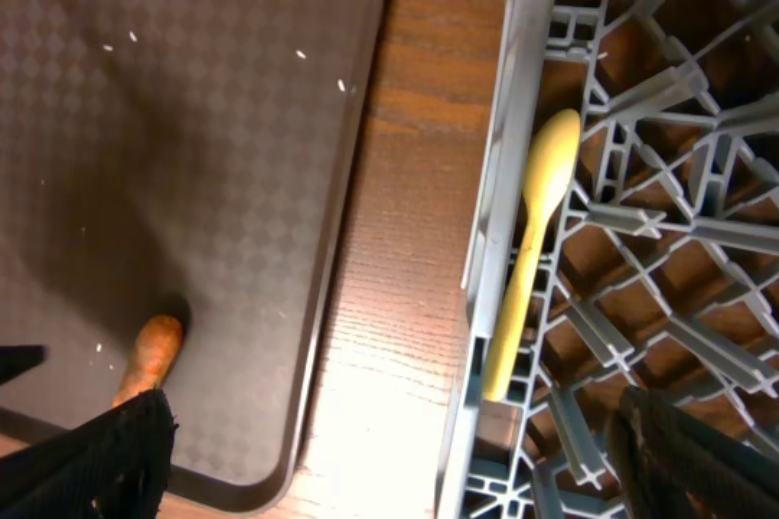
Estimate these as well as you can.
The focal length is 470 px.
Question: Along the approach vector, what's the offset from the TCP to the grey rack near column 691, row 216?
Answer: 15.5 centimetres.

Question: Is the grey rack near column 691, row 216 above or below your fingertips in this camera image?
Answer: Above.

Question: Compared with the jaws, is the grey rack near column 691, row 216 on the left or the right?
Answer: Right.

